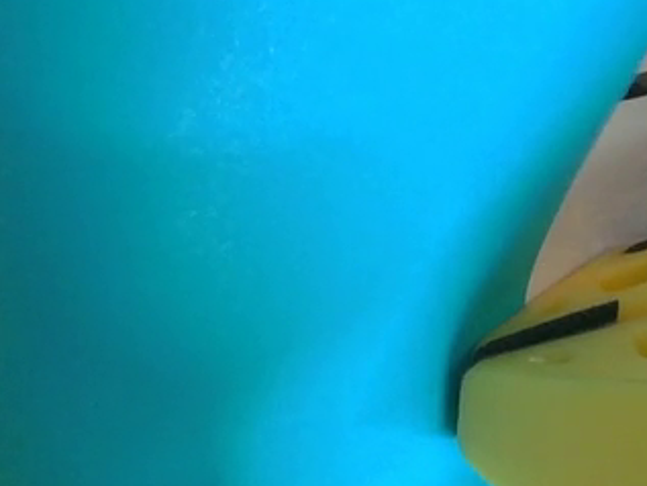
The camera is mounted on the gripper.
**Can you tell how much farther the camera is from the surface at <601, 217> than from the surface at <160, 370>? Report lengths in meters.**
about 0.065 m

**Can you tell how much farther the camera is from the surface at <419, 295> than from the surface at <245, 54>? Report lengths in meters.**
about 0.028 m

**Can you tell how much farther the camera is from the surface at <343, 325> than from the surface at <13, 333>? Report lengths in meters.**
about 0.030 m

**Where along the depth axis is the surface at <609, 45>, counting from the camera? Report lengths in meters.**
about 0.138 m

**The surface at <245, 54> from the surface at <13, 333>, distance? Report lengths in meters.**
about 0.036 m

